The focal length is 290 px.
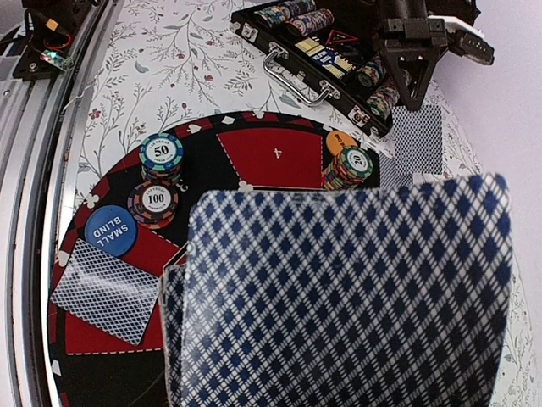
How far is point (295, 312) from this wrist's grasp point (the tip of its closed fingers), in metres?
0.060

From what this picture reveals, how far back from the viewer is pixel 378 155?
38.4 cm

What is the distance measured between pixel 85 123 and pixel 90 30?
0.203 meters

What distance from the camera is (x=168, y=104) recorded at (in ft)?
0.997

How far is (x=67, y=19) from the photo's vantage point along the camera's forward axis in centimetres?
27.3

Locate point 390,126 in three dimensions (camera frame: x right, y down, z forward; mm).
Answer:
(165, -104, 370)

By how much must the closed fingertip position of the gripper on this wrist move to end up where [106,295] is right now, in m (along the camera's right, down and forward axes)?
(-0.138, 0.025, 0.109)

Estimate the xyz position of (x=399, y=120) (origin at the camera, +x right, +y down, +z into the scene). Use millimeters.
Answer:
(146, -93, 302)

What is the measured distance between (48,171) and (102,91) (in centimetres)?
11.2

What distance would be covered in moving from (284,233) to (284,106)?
0.341 m

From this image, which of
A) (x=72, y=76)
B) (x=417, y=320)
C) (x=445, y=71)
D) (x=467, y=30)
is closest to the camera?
(x=417, y=320)

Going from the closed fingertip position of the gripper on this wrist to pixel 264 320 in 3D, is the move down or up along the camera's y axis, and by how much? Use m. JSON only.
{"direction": "up", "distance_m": 0.033}

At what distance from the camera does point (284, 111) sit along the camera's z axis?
35.8cm

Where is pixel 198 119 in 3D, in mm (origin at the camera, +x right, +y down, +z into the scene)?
(-83, -92, 306)

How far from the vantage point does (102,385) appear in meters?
0.169

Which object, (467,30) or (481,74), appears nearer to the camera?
(467,30)

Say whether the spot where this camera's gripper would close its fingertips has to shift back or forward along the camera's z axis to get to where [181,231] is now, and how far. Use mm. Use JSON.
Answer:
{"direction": "forward", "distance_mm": 156}

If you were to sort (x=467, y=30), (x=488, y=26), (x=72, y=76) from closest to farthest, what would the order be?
(x=467, y=30), (x=72, y=76), (x=488, y=26)

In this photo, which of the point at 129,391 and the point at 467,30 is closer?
the point at 129,391

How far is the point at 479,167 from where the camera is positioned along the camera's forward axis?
0.504m

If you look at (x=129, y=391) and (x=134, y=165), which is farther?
(x=134, y=165)

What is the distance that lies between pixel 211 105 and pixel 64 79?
0.198m

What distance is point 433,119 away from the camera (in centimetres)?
28.4

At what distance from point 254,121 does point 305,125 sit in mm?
69

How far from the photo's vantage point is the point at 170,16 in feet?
1.238

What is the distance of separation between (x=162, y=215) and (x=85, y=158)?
10.6 cm

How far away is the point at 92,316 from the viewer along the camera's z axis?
18.8cm
